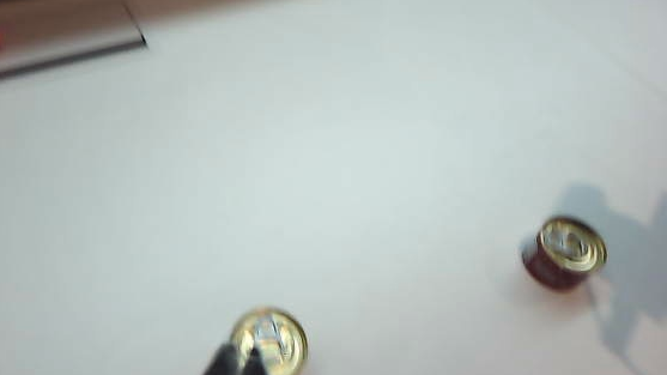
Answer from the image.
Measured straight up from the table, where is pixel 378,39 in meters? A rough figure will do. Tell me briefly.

Measured up from the table, pixel 378,39 is at 0.00 metres.

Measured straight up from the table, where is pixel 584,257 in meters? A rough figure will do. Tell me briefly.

Relative to the table, the height of pixel 584,257 is 0.04 metres.

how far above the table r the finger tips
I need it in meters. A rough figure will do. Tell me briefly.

To bring its tips level with the table, the hand must descend 0.31 metres.

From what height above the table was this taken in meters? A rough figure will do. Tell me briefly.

The camera is 0.41 metres above the table.

